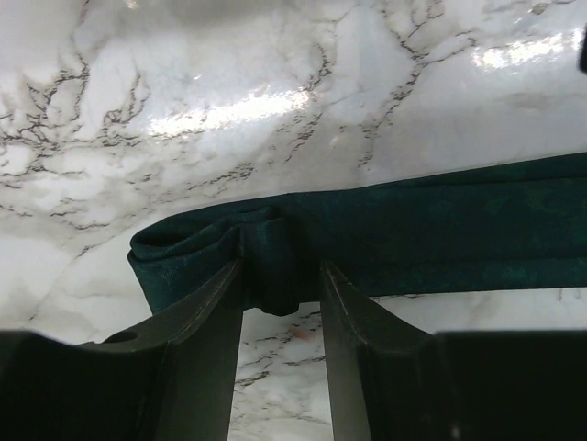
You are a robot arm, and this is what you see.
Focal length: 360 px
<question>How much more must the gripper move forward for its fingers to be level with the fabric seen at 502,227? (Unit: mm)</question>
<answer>10 mm</answer>
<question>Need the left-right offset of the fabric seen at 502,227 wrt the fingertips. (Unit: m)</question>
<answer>right: 0.089 m</answer>
